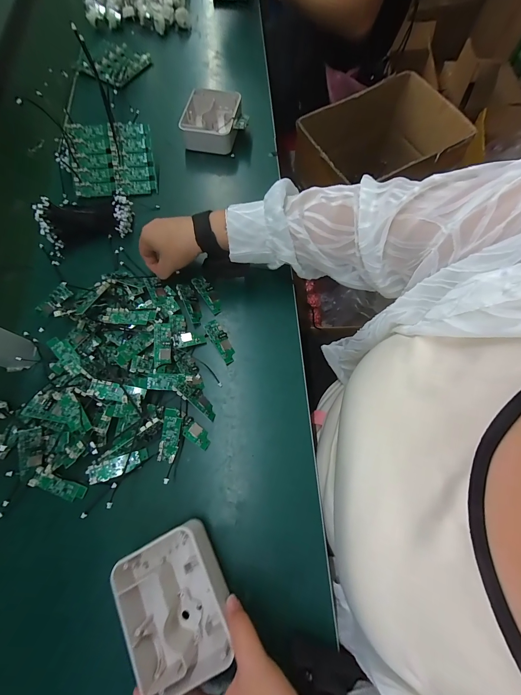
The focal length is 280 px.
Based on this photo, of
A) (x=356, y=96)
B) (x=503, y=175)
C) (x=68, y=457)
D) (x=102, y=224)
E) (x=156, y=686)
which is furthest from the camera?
(x=356, y=96)

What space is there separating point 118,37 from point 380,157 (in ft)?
2.474

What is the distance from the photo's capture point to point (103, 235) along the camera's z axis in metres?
0.495

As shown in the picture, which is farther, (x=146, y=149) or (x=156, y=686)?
(x=146, y=149)

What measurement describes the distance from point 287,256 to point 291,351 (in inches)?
5.59

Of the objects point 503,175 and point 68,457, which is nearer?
point 503,175

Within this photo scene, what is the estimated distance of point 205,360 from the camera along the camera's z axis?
0.418 m

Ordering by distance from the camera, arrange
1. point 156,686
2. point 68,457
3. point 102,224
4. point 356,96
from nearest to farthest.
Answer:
point 156,686 < point 68,457 < point 102,224 < point 356,96

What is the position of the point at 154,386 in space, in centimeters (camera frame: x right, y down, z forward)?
(-14.5, 5.4, 39.0)

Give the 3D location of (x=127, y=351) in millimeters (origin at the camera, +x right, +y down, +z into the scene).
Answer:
(-185, 6, 393)

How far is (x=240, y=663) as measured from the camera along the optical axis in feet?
0.844

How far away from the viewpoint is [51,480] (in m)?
0.366

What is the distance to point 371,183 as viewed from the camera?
0.335 meters

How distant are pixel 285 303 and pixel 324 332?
1.393ft

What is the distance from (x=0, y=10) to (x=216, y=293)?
2098 millimetres

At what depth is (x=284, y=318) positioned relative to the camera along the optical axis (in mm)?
449

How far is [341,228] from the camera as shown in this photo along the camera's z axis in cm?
34.9

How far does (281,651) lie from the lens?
28.8 cm

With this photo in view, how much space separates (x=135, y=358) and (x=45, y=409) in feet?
0.414

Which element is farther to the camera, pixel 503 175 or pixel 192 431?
pixel 192 431

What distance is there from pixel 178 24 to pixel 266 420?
3.179 feet

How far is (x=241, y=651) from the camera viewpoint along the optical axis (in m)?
0.265

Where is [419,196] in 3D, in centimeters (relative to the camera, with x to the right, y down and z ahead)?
(15.9, -15.0, 28.2)
